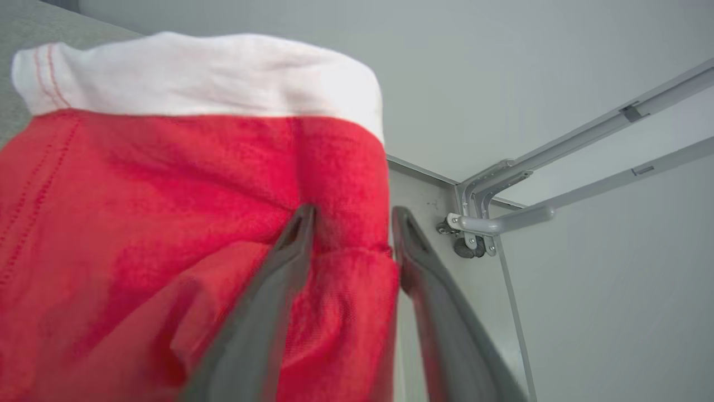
Input: What is the distance between the camera and pixel 81,23 (inches)? Digits only.
Output: 7.6
